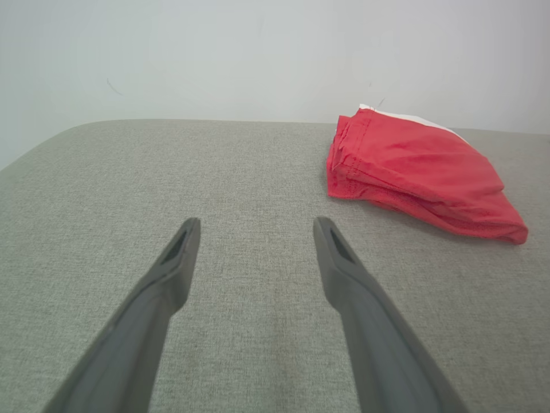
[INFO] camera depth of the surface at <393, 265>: 21 centimeters
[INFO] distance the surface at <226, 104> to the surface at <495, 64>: 58 centimeters
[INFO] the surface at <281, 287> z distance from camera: 19 centimeters
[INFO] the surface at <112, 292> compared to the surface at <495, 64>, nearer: the surface at <112, 292>
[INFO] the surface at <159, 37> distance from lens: 54 centimeters
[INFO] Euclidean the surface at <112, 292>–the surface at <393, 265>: 21 centimeters
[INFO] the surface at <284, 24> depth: 55 centimeters
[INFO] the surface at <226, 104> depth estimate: 62 centimeters
